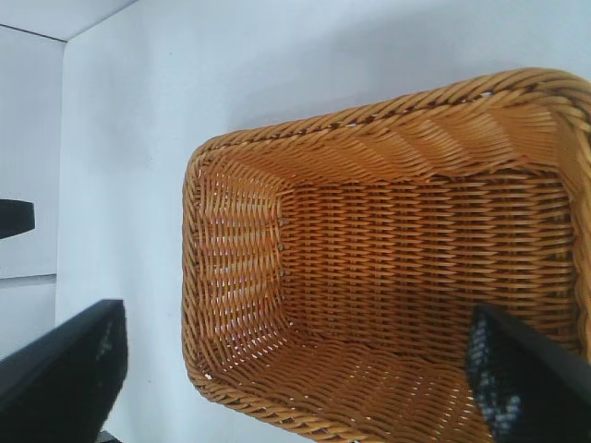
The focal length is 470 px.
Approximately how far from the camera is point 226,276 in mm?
372

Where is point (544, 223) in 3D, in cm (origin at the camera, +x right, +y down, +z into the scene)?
(13.8, 0.8, 26.7)

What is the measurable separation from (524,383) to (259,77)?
0.382m

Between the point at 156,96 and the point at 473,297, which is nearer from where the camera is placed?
the point at 473,297

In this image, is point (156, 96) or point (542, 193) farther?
point (156, 96)

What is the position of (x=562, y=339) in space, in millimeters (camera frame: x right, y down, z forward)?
(143, 70, 258)

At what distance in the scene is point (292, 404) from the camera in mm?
292

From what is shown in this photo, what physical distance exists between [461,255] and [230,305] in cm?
17.9

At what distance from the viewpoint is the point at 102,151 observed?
62.3 cm

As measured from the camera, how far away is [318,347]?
357mm

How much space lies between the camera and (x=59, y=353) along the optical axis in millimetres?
90

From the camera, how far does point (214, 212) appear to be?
366mm

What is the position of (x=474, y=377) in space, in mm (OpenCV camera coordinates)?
(44, 41, 119)

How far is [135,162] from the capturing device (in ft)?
1.867

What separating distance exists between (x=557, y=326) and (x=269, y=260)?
212mm

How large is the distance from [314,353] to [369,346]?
0.042 metres

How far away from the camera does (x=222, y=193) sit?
369mm

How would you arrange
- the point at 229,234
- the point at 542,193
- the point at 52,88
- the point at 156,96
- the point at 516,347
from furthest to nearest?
1. the point at 52,88
2. the point at 156,96
3. the point at 229,234
4. the point at 542,193
5. the point at 516,347

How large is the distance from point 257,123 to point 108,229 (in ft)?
0.927

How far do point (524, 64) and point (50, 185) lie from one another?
2.163 ft

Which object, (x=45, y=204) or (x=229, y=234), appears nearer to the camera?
(x=229, y=234)

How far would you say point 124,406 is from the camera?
555 mm

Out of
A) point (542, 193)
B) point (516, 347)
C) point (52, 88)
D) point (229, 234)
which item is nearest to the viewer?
point (516, 347)
